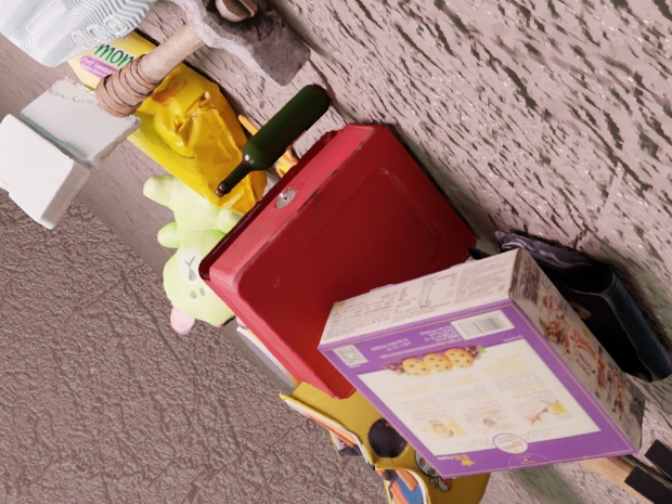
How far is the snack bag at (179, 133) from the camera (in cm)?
100.6
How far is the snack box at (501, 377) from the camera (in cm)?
61.1
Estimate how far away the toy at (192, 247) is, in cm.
116.8
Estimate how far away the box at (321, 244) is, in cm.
68.9
